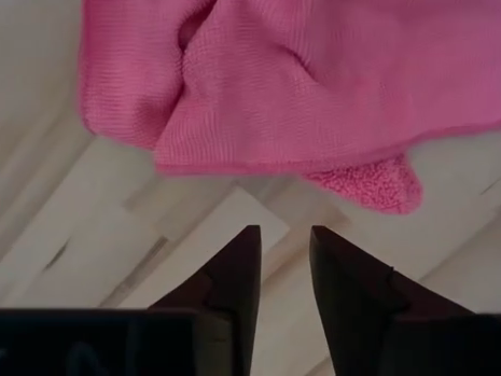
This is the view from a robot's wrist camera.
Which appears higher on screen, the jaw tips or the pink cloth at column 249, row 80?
The pink cloth at column 249, row 80

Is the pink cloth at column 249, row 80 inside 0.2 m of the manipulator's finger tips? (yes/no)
Yes

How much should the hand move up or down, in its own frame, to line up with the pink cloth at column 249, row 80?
Up 0.047 m

